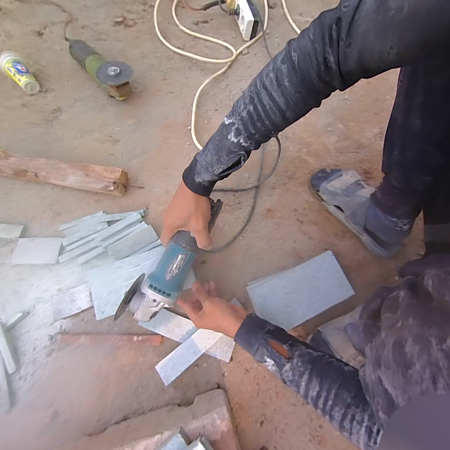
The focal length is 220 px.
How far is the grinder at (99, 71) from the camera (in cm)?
61.5
